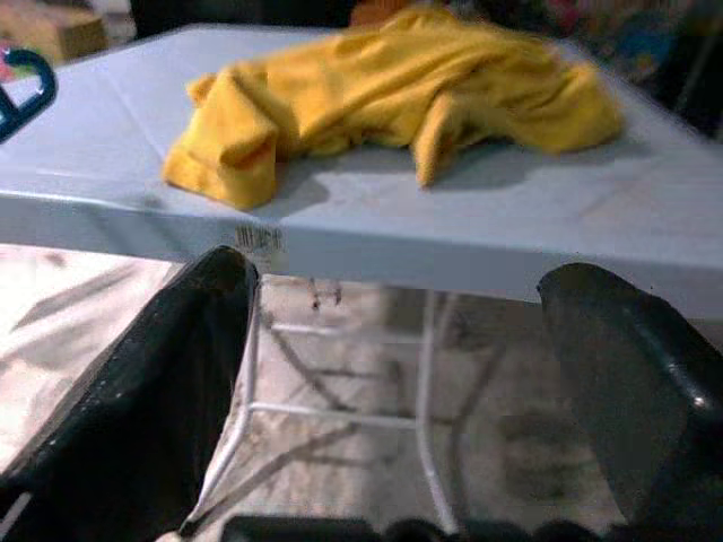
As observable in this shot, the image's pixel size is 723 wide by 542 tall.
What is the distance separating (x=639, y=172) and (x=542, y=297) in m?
0.318

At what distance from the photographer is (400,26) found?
428mm

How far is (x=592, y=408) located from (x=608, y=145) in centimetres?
39.1

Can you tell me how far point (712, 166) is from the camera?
37.0 centimetres

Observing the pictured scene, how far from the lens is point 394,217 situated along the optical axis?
0.950ft

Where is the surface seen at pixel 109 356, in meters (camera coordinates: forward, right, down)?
(0.063, -0.035, 0.012)

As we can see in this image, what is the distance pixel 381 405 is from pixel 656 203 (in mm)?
834

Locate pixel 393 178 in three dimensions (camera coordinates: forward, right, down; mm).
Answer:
(332, 24, -65)

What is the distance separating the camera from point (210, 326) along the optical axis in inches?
2.90

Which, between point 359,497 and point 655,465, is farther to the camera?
point 359,497

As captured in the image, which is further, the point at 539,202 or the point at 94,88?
the point at 94,88

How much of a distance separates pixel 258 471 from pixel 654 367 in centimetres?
97.1

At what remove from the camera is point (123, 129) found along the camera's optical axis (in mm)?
411

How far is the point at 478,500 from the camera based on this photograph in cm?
86.2

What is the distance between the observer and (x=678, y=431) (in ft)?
0.200

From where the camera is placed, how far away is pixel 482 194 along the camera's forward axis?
1.042ft

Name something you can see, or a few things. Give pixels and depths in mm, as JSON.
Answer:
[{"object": "garment", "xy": [384, 85], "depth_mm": 334}]

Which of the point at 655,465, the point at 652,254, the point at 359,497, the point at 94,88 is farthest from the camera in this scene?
the point at 359,497
